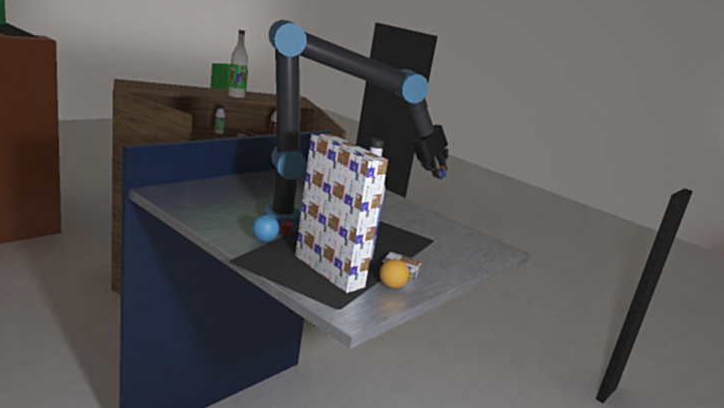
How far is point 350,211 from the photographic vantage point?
48.55 inches

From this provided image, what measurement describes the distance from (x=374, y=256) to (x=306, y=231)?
0.208 meters

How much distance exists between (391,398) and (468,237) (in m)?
1.001

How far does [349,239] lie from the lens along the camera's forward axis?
4.089ft

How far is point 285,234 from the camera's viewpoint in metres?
1.511

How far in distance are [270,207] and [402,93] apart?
46.6cm

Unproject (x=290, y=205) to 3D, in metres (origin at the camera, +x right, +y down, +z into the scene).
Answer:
(-0.190, 0.004, 1.552)

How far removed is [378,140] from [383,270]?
1.005 feet

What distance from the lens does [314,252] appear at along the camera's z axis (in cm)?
134.8

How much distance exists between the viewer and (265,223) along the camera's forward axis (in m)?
1.422

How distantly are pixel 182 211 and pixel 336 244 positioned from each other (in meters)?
0.504

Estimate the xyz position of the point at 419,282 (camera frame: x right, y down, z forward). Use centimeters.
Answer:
(13.7, 18.9, 138.0)

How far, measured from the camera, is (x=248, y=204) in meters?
1.673

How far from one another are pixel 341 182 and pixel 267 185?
2.154 feet

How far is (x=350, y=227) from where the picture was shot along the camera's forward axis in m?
1.239

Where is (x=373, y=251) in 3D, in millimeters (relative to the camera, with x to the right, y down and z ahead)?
(28, 120, 1454)

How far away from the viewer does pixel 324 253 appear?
1.319 metres

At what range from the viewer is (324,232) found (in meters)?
1.310
